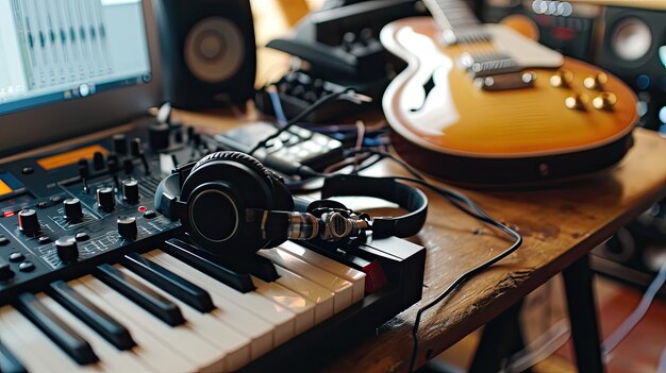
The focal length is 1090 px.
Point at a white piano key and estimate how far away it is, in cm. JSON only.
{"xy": [243, 300], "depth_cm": 78.9}
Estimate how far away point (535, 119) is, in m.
1.115
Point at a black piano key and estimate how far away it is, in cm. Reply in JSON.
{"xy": [170, 282], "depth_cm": 80.4}
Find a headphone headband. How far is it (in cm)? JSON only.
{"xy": [270, 209], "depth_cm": 81.9}
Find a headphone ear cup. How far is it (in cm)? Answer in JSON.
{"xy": [240, 195], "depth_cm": 81.1}
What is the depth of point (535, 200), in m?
1.081
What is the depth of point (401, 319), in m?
0.852
